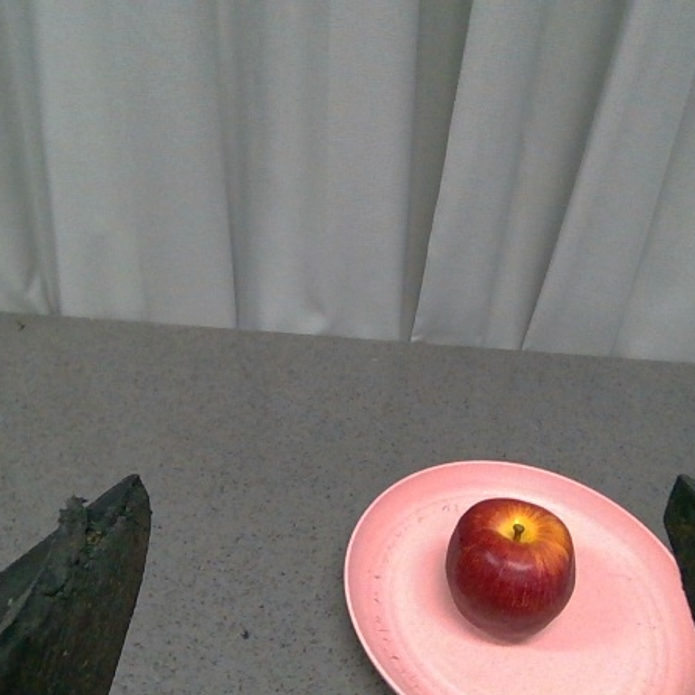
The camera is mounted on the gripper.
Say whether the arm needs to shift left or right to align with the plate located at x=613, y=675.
right

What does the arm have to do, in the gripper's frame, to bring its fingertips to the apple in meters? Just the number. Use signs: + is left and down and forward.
[-0.085, +0.198, +0.180]

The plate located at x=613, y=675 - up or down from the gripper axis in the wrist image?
down

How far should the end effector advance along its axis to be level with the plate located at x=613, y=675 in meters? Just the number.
0.154

